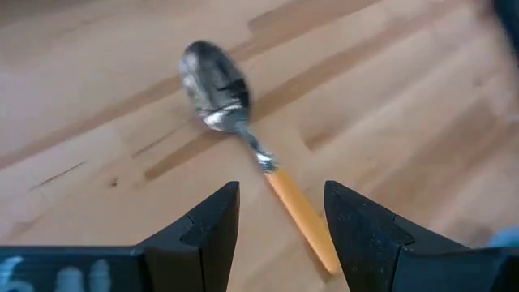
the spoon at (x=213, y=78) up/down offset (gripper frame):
up by 4 cm
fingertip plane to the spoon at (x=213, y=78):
8 cm
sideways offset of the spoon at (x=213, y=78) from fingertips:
left by 4 cm
